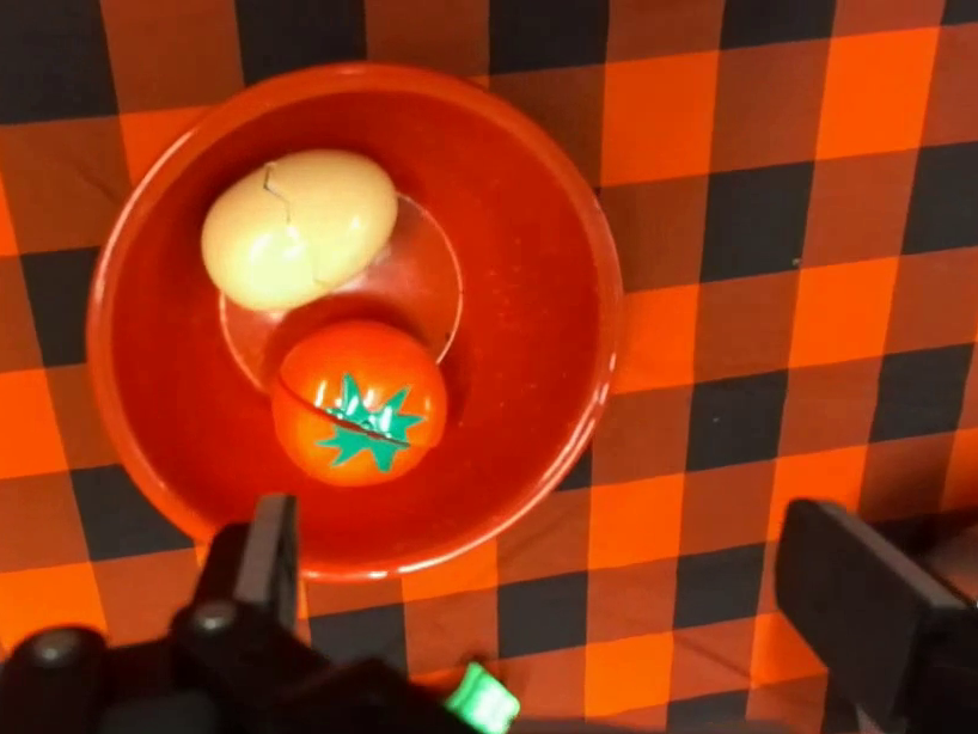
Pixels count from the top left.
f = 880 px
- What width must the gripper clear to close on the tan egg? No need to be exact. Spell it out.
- Four centimetres
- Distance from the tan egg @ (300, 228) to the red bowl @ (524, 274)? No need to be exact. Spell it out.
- Eight centimetres
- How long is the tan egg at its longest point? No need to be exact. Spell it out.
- Six centimetres
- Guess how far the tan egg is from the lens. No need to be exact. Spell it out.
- Twenty-seven centimetres
